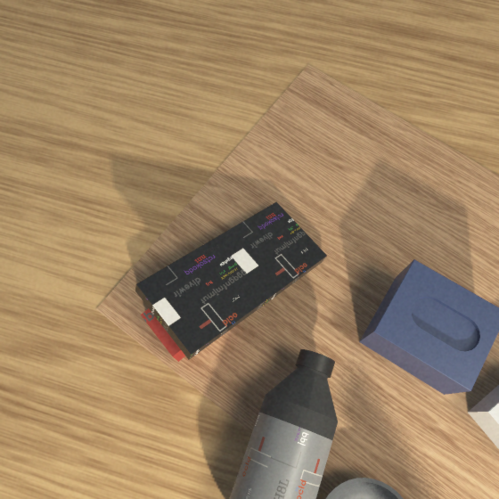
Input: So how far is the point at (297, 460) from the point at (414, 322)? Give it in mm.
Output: 143mm.
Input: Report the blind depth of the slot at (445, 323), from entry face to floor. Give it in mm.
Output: 5mm.
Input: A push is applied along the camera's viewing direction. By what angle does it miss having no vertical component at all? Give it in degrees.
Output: 70 deg.
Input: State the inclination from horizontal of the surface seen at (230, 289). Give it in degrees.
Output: 19 deg.
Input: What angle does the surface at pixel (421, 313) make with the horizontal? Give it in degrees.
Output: 0 deg.
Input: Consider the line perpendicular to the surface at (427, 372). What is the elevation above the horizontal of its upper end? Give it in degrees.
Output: 0 deg.
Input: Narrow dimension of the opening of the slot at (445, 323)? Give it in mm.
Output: 29mm.
